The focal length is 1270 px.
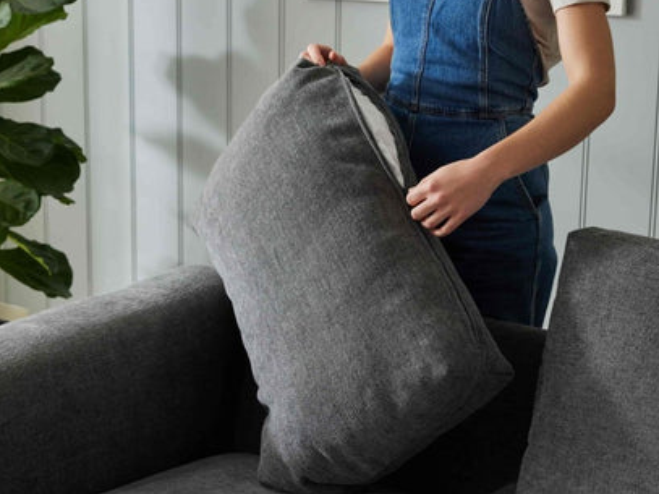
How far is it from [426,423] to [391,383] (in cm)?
7

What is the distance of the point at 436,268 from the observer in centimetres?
160

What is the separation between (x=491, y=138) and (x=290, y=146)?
29 cm

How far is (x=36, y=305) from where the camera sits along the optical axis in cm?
305

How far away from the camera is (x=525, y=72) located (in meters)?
1.79

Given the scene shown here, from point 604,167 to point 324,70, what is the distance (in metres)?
0.70

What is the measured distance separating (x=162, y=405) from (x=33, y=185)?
31.8 inches

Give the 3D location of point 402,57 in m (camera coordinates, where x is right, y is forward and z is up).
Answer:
(0.11, 1.85, 0.28)

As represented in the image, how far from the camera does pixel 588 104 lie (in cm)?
162

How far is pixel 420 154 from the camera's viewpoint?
5.94ft

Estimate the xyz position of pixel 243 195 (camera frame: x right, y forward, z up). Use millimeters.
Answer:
(-117, 1725, 71)

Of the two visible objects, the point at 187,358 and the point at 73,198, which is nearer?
the point at 187,358

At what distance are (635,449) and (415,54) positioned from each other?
650mm

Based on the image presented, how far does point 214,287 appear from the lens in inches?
77.9

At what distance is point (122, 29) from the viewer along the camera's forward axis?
2734 mm

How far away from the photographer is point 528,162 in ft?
5.35

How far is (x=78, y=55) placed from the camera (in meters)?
2.80

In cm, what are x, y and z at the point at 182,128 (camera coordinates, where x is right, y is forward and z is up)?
(-31, 270, 25)

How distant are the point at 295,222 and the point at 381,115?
200mm

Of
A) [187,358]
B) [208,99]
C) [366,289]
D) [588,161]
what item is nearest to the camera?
[366,289]

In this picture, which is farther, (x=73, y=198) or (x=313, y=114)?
(x=73, y=198)

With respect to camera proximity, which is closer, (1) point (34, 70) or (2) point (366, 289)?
(2) point (366, 289)

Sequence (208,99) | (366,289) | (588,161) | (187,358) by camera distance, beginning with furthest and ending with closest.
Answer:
(208,99), (588,161), (187,358), (366,289)
